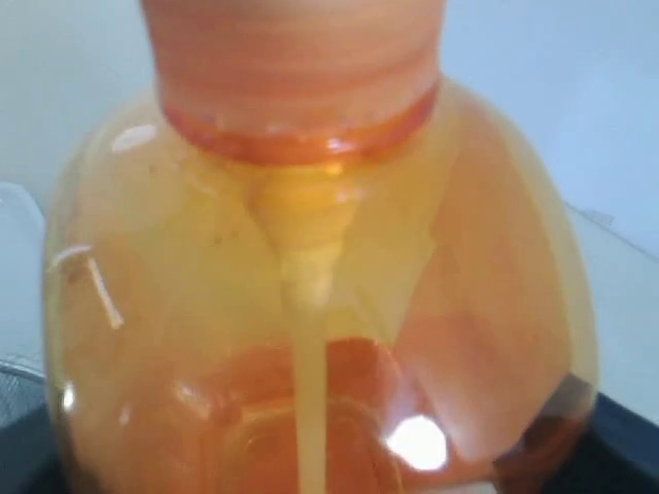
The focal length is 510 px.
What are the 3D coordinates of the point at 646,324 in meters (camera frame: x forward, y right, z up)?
(0.294, 0.182, -0.057)

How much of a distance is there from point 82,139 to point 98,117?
0.096ft

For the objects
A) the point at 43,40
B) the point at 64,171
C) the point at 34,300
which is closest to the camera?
the point at 34,300

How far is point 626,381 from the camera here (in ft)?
0.88

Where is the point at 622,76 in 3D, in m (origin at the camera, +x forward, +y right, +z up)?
(0.285, 0.163, 0.083)

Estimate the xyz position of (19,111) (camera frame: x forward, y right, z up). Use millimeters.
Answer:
(423, -255, 94)

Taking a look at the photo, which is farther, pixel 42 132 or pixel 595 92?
pixel 42 132

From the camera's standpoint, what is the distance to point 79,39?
506 millimetres

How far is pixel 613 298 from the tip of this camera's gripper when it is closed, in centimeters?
25.4

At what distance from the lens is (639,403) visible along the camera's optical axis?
261mm

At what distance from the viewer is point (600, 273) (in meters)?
0.32

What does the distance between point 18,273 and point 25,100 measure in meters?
0.20

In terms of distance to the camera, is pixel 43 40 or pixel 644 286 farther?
pixel 43 40

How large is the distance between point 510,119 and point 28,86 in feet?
1.32

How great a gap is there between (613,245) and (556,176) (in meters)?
0.06

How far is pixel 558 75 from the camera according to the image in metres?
0.32

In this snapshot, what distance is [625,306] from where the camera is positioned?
303 mm

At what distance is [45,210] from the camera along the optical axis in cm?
34.4

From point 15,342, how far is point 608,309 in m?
0.33

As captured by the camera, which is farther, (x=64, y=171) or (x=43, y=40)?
(x=43, y=40)

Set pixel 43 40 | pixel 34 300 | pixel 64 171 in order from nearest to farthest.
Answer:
pixel 34 300 → pixel 64 171 → pixel 43 40

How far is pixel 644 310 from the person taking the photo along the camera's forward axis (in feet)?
0.99

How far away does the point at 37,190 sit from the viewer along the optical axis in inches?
14.07

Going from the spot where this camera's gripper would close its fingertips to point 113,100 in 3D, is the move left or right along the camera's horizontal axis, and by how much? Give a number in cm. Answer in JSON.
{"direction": "left", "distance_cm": 18.2}

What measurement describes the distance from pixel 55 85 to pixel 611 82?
432 millimetres

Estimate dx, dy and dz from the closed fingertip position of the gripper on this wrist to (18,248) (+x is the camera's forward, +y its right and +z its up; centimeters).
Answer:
(20.0, -19.3, 1.7)
